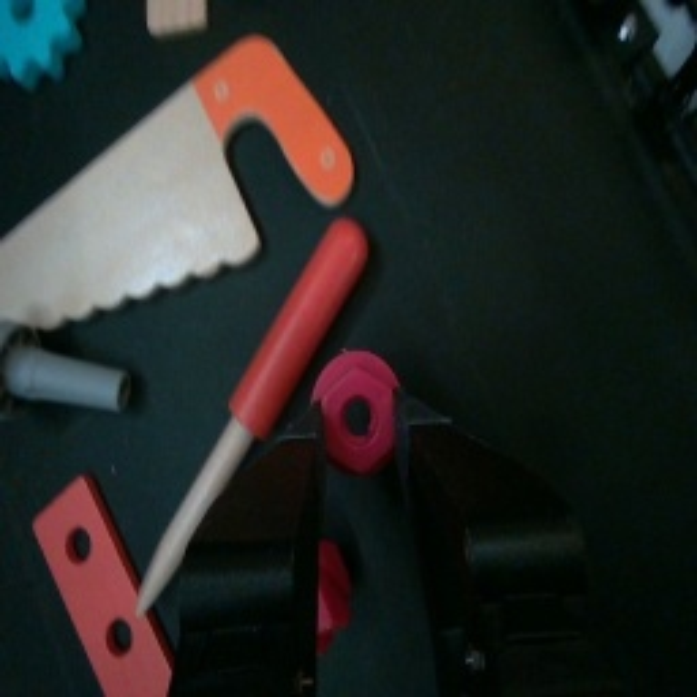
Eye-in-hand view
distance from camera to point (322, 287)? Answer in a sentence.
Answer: In this image, the depth of point (322, 287) is roughly 5.7in.
